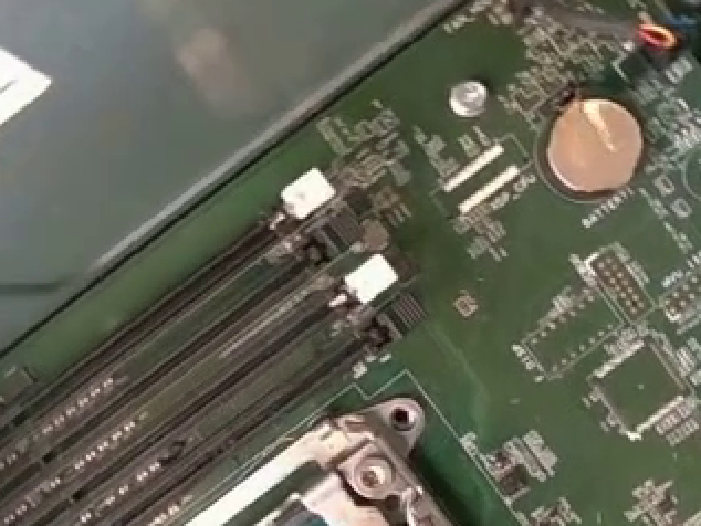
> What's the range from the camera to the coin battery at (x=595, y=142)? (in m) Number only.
0.188
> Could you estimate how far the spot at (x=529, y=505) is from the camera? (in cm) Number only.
19.3
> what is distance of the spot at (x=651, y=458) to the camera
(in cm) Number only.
19.4
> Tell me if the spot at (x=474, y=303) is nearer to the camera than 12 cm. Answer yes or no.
no
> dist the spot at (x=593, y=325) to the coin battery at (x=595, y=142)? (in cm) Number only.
4.0
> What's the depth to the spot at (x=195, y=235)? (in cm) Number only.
19.1
